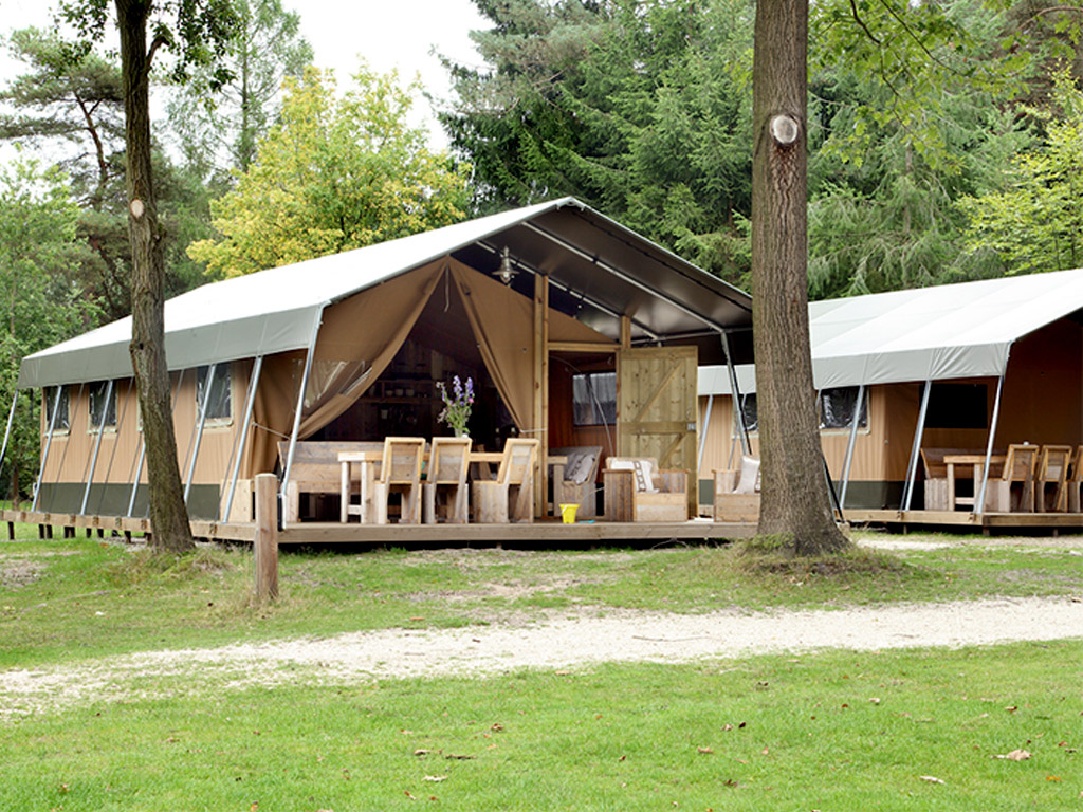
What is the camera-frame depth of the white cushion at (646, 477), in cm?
1407.8
